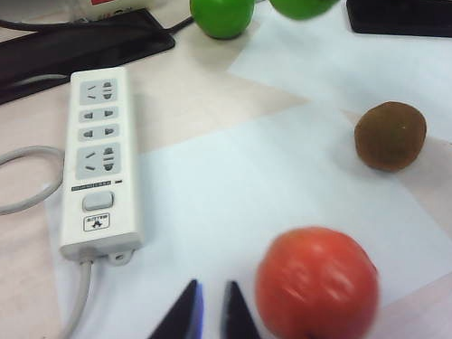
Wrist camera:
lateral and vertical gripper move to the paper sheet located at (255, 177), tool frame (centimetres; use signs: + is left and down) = (-0.8, 14.7)
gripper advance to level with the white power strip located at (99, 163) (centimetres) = 21.4
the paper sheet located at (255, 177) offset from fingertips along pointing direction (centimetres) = 24.1
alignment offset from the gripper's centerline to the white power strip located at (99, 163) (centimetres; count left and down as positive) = (11.9, 11.4)
